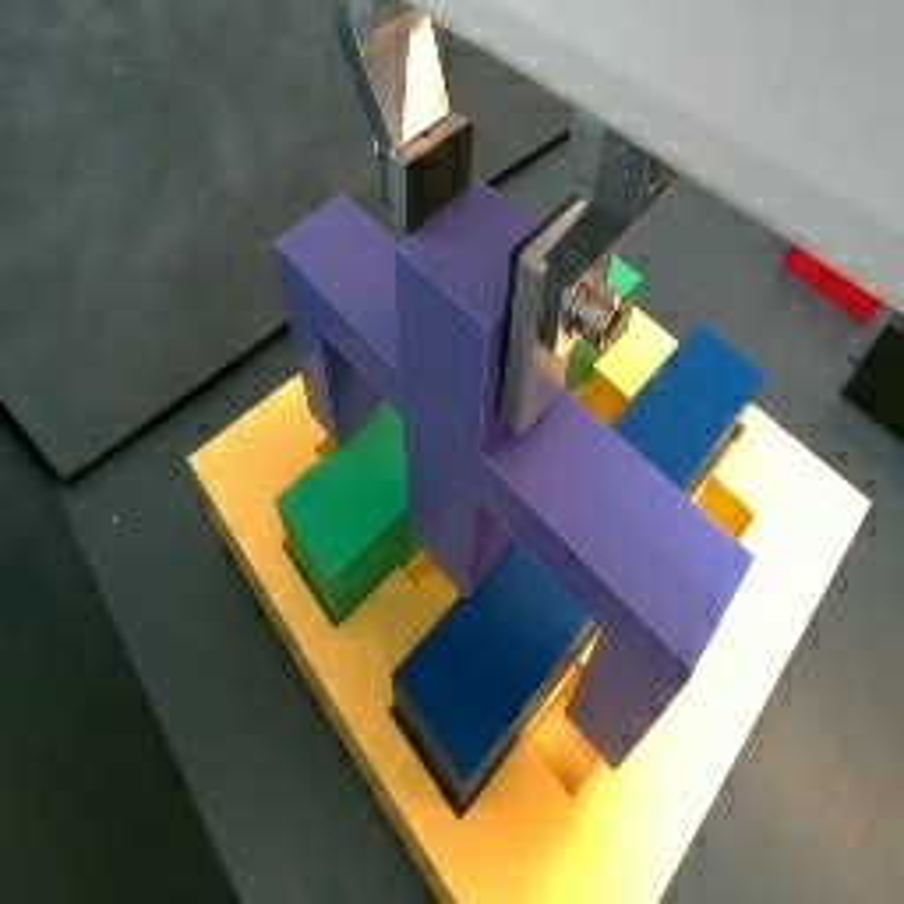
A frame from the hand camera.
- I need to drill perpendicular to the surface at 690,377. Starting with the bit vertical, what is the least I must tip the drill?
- About 2°
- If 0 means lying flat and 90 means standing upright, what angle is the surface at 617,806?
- About 0°
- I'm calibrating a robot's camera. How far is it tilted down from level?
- About 52°
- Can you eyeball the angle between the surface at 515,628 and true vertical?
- About 89°
